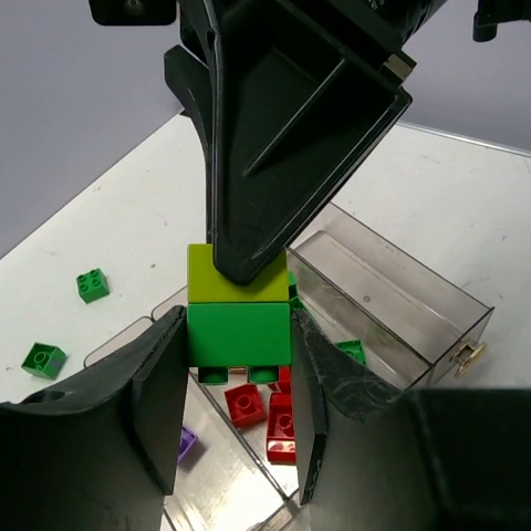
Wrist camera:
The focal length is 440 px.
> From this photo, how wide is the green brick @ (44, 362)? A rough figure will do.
4cm
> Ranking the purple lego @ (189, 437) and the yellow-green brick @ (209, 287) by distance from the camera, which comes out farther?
The purple lego
